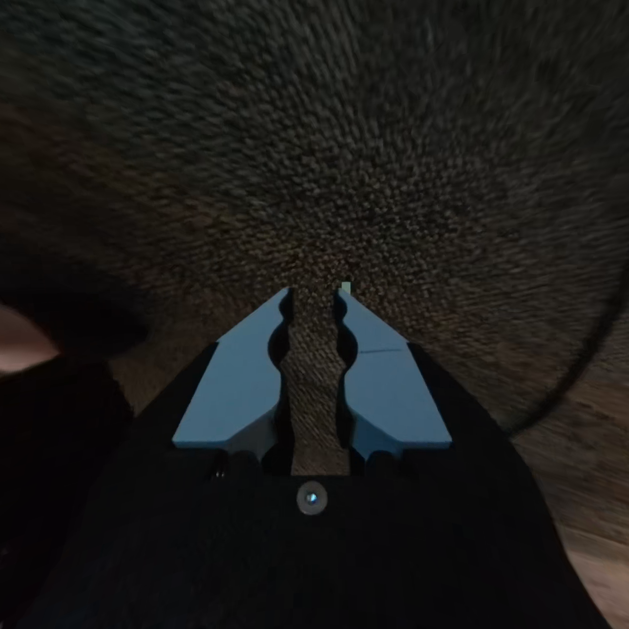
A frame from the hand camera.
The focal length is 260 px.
Q1. Estimate depth: the surface at (53, 192). I need it in centimetres. A rough figure will do. Reply in plain English.
A1. From where the picture was taken, the surface at (53, 192) is about 22 cm away.

Q2. What depth would a depth sensor at the camera report for the surface at (415, 314), in centimetres? A rough figure will do. Reply in plain English.
A2. The camera's distance to the surface at (415, 314) comes out to 26 cm.

Q3. From the camera's viewpoint, is the surface at (580, 498) closer in than the surface at (247, 6)?
A3. no

Q4. What is the true 3D distance from the surface at (53, 192) to the surface at (576, 268), in centimetres? A rough figure will do. Reply in plain English.
A4. Taking depth into account, the surface at (53, 192) and the surface at (576, 268) are 45 cm apart.

Q5. I'm trying to tell which is farther from the camera, the surface at (576, 268) or the surface at (561, 498). Reply in plain English.
A5. Of the surface at (576, 268) and the surface at (561, 498), the one with the larger depth is the surface at (561, 498).

Q6. Quick one: depth of the surface at (277, 210), in centimetres? A rough figure will do. Reply in plain English.
A6. The depth of the surface at (277, 210) is 22 cm.

